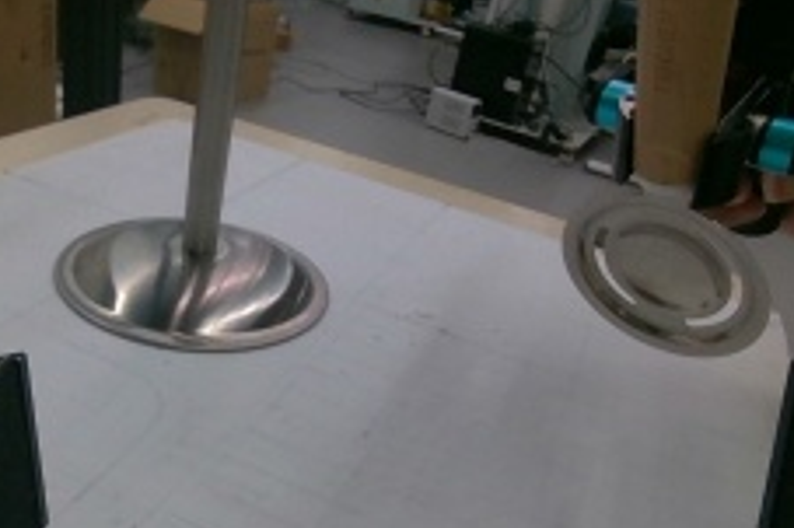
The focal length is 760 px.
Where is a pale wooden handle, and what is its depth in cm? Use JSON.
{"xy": [676, 68], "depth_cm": 19.4}
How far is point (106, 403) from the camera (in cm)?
32.0
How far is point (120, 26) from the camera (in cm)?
139.3
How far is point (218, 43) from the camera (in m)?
0.349
